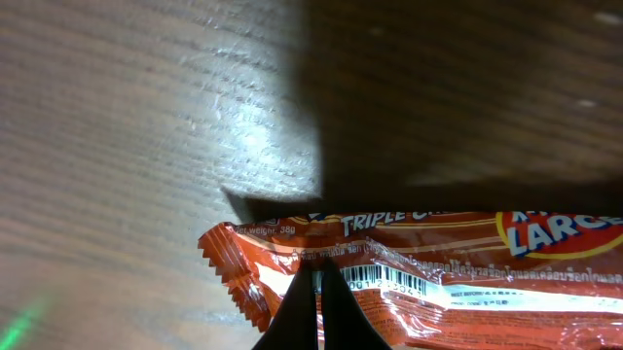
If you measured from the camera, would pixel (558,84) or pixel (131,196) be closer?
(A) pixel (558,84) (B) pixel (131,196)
(A)
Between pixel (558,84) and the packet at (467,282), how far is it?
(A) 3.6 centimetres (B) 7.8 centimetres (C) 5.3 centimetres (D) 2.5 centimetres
(C)
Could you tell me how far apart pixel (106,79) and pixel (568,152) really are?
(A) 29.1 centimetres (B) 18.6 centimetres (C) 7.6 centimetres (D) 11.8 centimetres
(D)
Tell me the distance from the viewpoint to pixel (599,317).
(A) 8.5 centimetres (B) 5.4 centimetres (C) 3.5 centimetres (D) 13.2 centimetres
(A)
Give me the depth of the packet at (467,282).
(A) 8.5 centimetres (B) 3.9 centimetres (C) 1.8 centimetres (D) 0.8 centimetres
(A)
